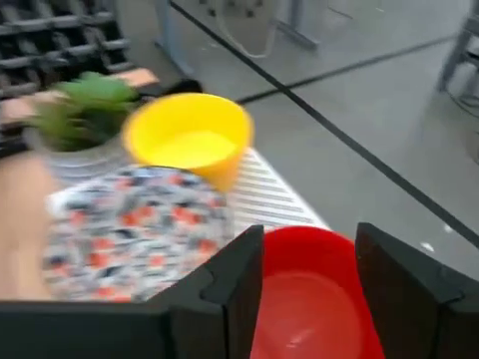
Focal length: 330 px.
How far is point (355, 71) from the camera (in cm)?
261.2
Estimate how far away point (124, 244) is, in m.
0.256
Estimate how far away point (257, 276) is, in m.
0.090
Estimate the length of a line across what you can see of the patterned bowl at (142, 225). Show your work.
Actual size ~ 12.2 cm
Edge pixels: (51, 233), (232, 233)
Size in pixels = 232 - 51 = 181 px
